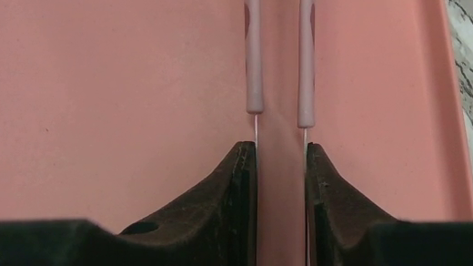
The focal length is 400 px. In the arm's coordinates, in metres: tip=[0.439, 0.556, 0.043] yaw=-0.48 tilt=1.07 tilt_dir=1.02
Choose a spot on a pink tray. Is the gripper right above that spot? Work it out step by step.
Pink tray: at (77, 88)
Going straight down, the gripper lands at: (279, 153)
Error right in the image ~ -0.081 m
Error up in the image ~ 0.026 m
Image right, in the arm's axes = (cos(yaw), sin(yaw)) = (cos(-0.48), sin(-0.48)) = (0.887, -0.462)
Image up, in the arm's axes = (-sin(yaw), cos(yaw)) = (0.462, 0.887)
Move = error right * image right + error up * image up = -0.081 * (0.887, -0.462) + 0.026 * (0.462, 0.887) = (-0.060, 0.060) m
New position = tip + move = (0.439, 0.556) + (-0.060, 0.060) = (0.379, 0.616) m
Length of the move = sqrt((-0.060)**2 + 0.060**2) = 0.085 m
Lined up (within 0.02 m)? 0.085 >= 0.02, so no
